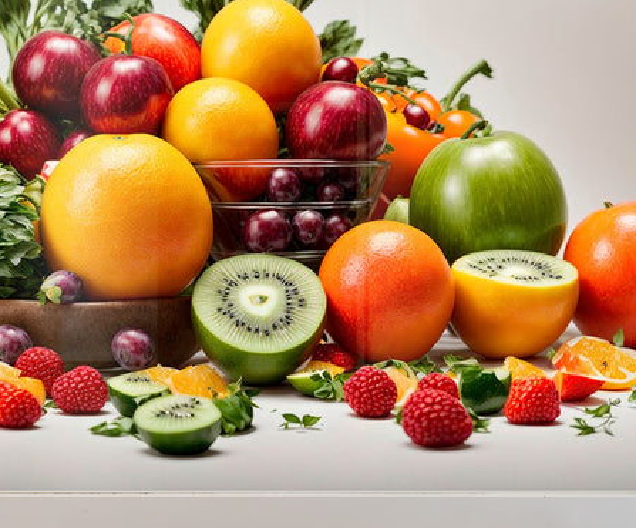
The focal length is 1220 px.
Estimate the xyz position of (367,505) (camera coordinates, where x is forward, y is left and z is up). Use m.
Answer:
(1.22, -0.05, -0.24)

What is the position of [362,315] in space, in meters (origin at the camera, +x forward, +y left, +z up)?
(1.23, -0.04, -0.05)

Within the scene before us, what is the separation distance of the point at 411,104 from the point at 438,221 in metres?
0.12

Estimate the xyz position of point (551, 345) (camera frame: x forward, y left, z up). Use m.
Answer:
(1.27, -0.23, -0.08)

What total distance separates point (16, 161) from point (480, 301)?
48 cm

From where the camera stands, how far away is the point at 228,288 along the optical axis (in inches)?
47.8

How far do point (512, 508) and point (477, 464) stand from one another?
0.05 meters

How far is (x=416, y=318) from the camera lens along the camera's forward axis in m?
1.23

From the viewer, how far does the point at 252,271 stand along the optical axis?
1216mm

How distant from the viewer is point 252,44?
123cm

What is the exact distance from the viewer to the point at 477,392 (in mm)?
1245

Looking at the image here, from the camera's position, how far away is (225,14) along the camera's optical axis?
1239 mm

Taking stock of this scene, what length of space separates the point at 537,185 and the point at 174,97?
379 millimetres

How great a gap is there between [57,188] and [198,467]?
0.31 meters

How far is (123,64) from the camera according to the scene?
1.22m

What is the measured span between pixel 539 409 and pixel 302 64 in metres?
0.42

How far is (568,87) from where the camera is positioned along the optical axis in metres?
1.29

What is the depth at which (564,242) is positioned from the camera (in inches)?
50.3
